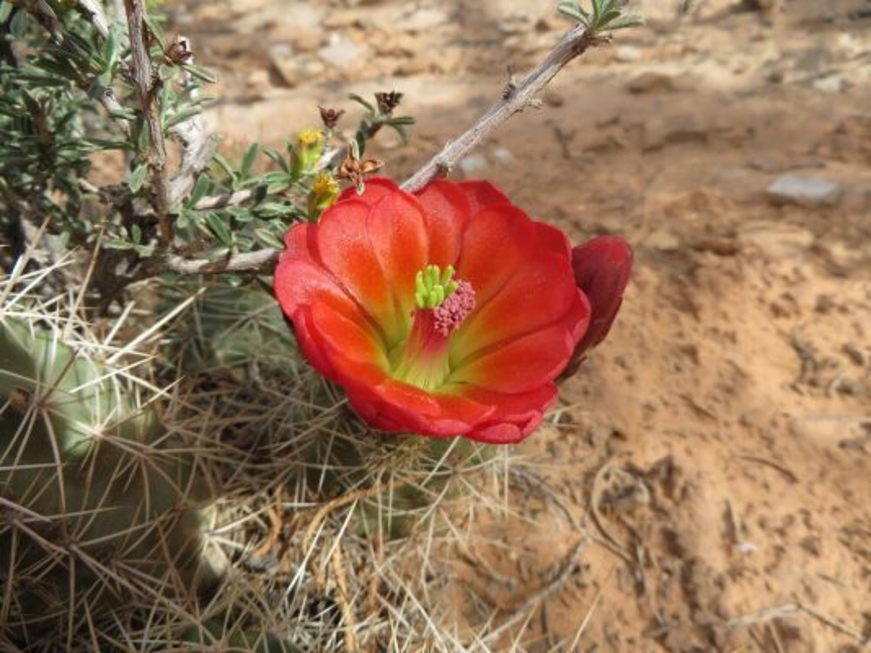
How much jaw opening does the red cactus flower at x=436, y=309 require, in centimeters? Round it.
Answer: Something like 5 centimeters.
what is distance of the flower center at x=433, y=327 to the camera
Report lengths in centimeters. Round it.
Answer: Close to 23 centimeters.
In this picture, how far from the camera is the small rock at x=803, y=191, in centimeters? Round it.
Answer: The camera is 40 centimeters from the small rock at x=803, y=191.
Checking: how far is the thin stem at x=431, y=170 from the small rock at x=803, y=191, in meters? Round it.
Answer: It's about 0.19 meters.
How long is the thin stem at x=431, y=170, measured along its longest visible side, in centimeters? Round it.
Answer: Somewhere around 9 centimeters.
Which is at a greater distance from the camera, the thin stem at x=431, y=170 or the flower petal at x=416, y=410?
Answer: The thin stem is deeper.
